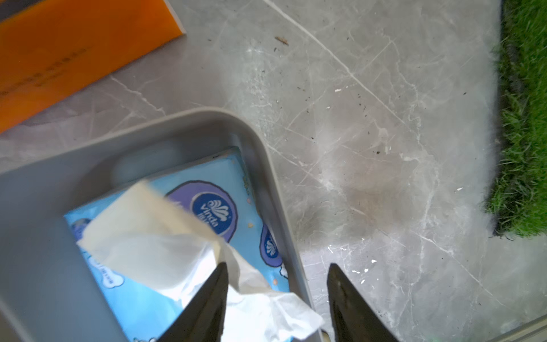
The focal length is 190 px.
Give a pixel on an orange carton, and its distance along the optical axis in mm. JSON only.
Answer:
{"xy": [59, 53], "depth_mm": 96}

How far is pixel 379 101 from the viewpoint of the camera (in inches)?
7.29

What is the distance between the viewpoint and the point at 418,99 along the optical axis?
19.3 centimetres

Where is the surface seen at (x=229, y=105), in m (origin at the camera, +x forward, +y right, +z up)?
(0.161, -0.038, 0.048)

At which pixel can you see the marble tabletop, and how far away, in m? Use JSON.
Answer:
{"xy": [385, 118], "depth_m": 0.189}

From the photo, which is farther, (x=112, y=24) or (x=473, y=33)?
(x=473, y=33)

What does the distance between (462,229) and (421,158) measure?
11.0 cm

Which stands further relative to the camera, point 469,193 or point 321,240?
point 469,193

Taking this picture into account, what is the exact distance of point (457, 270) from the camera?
24.2 cm

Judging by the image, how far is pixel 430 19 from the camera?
18.1 cm

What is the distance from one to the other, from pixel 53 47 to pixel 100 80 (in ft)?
0.18

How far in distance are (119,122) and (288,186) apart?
0.15 metres

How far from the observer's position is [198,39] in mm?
149

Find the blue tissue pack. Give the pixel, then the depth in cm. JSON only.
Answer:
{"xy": [207, 213], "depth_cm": 11.4}

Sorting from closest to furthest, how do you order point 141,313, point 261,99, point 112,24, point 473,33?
point 112,24, point 141,313, point 261,99, point 473,33

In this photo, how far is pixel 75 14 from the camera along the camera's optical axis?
3.22 inches

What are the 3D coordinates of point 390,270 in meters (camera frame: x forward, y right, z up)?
(0.221, 0.135, -0.113)

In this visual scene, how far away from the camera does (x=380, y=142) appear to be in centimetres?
19.2

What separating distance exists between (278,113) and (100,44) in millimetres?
121

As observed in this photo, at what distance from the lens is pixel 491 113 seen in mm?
212
